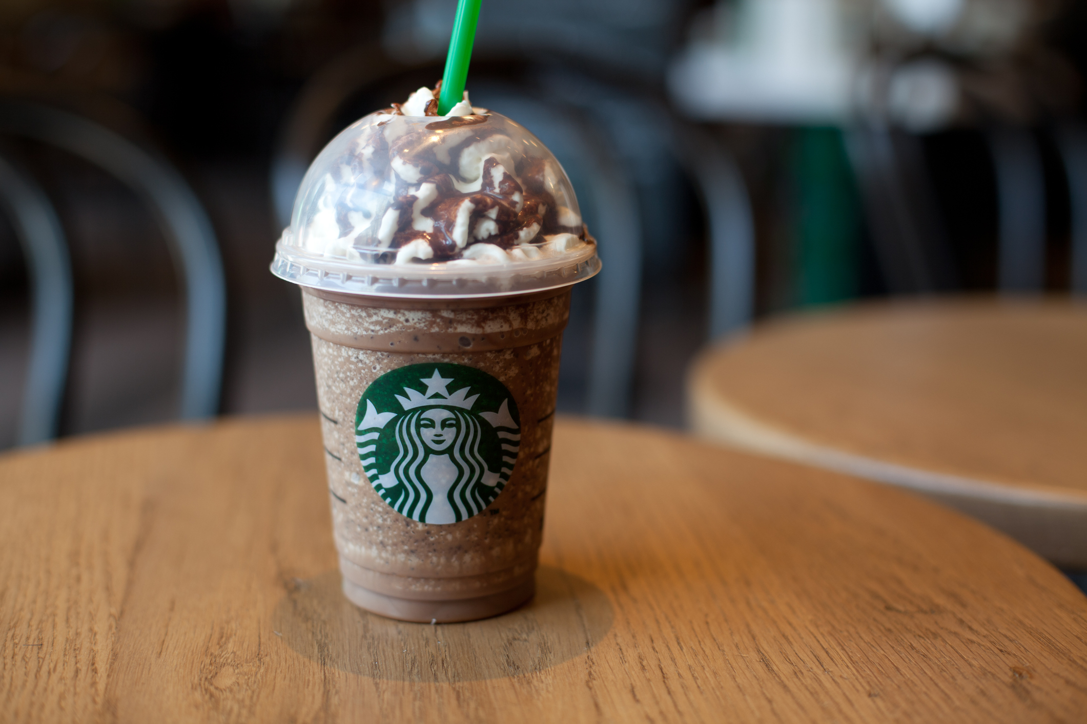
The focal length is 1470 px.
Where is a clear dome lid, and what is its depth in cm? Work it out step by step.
Position in the image: (435, 211)
Edge pixels: (294, 211), (578, 211)
Span in pixels = 578 - 294 = 284 px
Physical span ~ 8.6 cm
Distance = focal length * physical span / span in pixels = 1470 * 8.6 / 284 = 44.5 cm
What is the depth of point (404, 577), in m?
0.475
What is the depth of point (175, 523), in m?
0.556
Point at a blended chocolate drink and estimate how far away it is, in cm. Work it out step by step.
Position in the image: (437, 348)
Edge pixels: (433, 92), (437, 618)
Span in pixels = sqrt((437 - 433)**2 + (618 - 92)**2) = 526 px
Physical span ~ 16.3 cm
Distance = focal length * physical span / span in pixels = 1470 * 16.3 / 526 = 45.6 cm
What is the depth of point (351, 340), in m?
0.453
